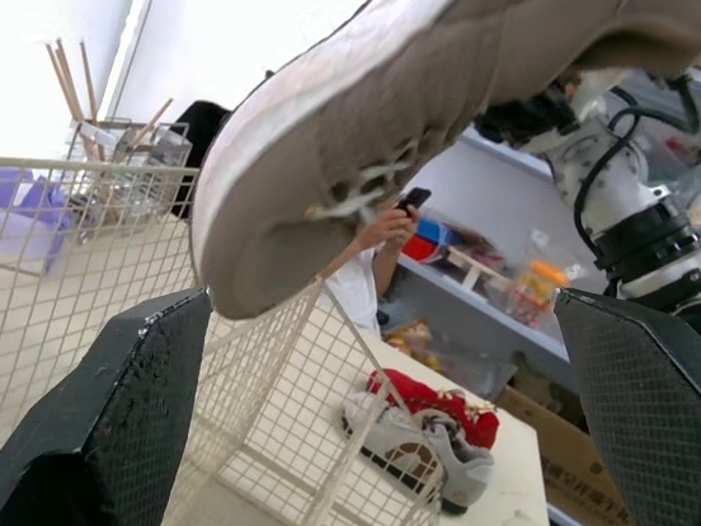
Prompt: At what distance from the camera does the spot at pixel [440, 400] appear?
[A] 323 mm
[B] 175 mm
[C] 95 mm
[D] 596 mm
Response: D

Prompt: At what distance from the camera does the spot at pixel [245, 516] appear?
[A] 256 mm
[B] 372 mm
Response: B

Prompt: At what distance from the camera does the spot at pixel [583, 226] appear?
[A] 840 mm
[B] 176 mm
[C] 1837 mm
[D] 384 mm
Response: D

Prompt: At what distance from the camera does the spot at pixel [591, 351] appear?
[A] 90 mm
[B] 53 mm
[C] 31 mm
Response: A

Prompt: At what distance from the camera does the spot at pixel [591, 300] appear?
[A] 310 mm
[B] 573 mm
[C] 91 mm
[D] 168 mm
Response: C

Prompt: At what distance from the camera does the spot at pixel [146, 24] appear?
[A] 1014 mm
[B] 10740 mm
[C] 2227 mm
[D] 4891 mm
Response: A

